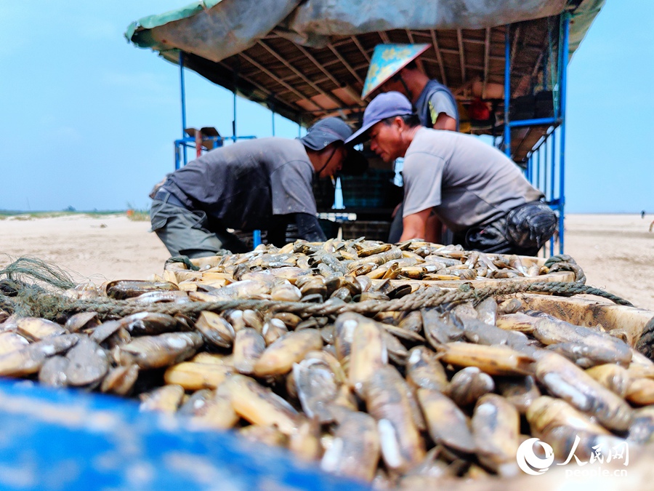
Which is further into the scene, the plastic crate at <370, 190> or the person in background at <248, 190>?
the plastic crate
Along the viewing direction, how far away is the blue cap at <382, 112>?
171 cm
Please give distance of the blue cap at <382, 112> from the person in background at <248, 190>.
56 cm
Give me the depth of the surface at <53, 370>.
72 cm
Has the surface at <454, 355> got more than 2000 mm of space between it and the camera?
no
